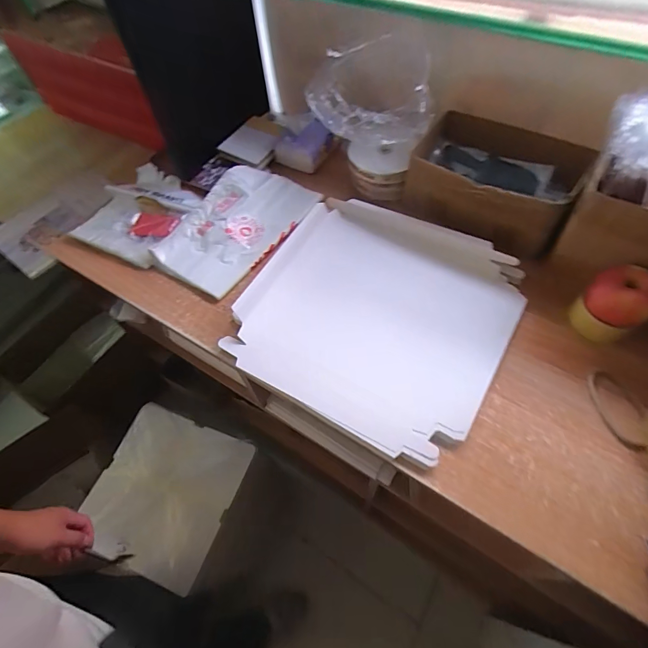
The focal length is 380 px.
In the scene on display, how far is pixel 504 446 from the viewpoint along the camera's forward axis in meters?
0.50

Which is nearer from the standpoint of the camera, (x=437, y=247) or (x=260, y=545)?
(x=437, y=247)

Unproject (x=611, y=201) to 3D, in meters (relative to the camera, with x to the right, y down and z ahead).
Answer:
(0.370, -0.158, 0.488)

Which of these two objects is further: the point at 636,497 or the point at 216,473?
the point at 216,473

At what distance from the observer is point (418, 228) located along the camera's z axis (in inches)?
25.68

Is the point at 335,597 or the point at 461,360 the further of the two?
the point at 335,597

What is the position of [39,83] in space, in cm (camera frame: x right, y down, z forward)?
(-67.3, -56.9, 90.1)

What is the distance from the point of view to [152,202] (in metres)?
0.73

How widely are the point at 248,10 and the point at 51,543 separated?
2.787 ft

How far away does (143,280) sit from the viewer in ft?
2.20

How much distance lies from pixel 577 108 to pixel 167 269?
92.2 centimetres

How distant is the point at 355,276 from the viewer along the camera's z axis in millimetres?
652

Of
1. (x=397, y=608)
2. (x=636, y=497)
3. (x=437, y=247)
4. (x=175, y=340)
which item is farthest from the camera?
(x=397, y=608)

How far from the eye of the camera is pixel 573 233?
0.55 metres

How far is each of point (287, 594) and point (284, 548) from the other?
0.380 feet

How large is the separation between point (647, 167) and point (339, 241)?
1.382ft

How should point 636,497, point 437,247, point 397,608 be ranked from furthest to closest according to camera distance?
point 397,608
point 437,247
point 636,497

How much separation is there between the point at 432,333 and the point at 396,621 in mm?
926

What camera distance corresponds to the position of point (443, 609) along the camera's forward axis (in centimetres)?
105.3

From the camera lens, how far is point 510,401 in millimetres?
533

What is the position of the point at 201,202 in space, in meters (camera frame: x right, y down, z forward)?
(-0.235, -0.234, 0.730)

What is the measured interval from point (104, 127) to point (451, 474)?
1.07m

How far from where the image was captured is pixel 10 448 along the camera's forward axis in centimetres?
107.2
